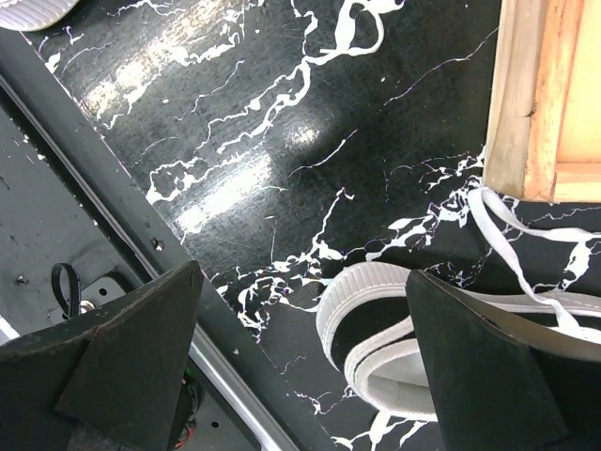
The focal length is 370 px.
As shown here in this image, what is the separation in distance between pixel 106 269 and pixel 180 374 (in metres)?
0.182

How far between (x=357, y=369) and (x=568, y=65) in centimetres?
18.0

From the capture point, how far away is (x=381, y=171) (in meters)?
0.244

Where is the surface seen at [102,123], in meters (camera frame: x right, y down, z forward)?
(-0.136, -0.072, 0.247)

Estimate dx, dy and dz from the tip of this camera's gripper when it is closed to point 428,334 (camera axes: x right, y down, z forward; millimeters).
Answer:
(44, 16, -26)

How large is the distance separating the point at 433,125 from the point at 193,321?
186 millimetres

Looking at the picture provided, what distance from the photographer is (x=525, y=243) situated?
251 millimetres

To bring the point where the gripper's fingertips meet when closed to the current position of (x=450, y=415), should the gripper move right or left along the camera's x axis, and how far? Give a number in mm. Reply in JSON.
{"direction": "right", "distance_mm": 44}

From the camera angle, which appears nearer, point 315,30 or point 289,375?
point 315,30

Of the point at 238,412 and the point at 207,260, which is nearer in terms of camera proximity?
the point at 207,260

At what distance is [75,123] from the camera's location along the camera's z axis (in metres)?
0.261

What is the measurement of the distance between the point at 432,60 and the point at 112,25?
0.660 feet

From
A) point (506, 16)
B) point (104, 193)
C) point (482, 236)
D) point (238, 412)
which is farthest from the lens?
point (238, 412)

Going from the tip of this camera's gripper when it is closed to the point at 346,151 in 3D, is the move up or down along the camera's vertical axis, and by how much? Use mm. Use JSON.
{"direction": "up", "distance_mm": 71}

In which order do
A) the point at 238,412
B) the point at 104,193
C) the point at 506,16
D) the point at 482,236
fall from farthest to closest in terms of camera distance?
the point at 238,412, the point at 104,193, the point at 482,236, the point at 506,16

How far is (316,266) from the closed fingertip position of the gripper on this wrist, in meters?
0.118

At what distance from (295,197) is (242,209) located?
1.49 inches

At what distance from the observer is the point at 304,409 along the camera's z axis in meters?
0.305

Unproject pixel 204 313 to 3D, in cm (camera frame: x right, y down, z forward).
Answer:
(-8.0, 6.7, 29.4)

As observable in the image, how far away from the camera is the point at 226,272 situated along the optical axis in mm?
272

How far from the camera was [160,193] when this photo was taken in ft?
0.847

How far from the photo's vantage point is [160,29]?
22.8 cm

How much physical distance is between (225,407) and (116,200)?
18.8 centimetres

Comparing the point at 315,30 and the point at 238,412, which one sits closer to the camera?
the point at 315,30

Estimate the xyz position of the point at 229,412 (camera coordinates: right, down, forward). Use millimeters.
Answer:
(-62, 152, 305)

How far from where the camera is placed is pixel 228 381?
30.3 centimetres

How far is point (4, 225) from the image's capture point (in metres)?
0.268
